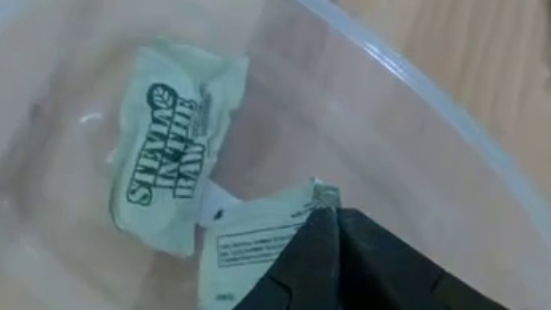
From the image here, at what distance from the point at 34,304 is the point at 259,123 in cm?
7.6

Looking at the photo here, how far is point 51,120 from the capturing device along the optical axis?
0.448 feet

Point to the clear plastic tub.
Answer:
(470, 162)

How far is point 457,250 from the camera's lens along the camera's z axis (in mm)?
166

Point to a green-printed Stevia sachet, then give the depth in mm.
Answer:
[174,143], 137 mm

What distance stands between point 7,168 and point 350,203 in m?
0.095

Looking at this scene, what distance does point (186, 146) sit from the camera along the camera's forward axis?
13.8 centimetres

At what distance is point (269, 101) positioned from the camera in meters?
0.150

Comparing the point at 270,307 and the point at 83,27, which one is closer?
the point at 270,307

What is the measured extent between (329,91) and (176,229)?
0.196ft

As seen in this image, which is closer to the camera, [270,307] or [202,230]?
[270,307]

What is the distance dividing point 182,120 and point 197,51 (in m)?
0.020

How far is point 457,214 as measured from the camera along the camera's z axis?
166 mm

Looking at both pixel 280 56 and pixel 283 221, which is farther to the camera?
pixel 280 56

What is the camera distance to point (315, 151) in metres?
0.153

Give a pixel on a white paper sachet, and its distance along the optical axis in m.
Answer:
(254, 261), 0.120 m

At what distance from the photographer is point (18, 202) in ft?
0.444

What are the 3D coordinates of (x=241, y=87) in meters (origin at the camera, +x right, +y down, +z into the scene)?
(-0.009, -0.019, 0.143)

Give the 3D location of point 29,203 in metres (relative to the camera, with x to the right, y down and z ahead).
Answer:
(-0.064, 0.013, 0.136)

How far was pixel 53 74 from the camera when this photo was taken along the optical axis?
136 mm
